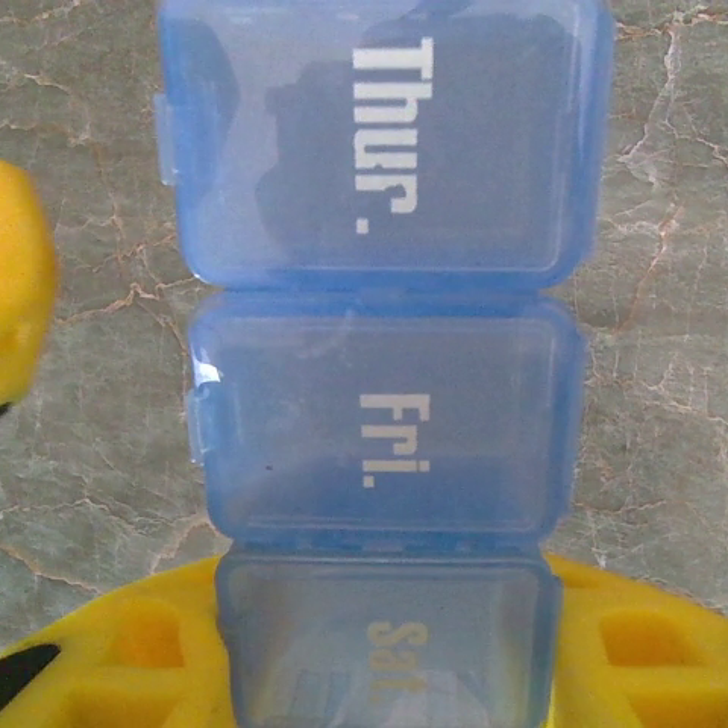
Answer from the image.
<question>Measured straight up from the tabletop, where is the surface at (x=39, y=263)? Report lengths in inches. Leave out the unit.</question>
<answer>5.5</answer>
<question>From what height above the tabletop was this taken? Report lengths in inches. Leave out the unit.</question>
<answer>7.7</answer>
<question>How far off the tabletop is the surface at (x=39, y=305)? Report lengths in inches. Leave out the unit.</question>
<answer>5.4</answer>
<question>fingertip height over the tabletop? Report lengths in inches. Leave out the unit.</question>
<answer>4.2</answer>
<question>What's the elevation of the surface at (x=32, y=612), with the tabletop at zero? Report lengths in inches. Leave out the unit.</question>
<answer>0.0</answer>
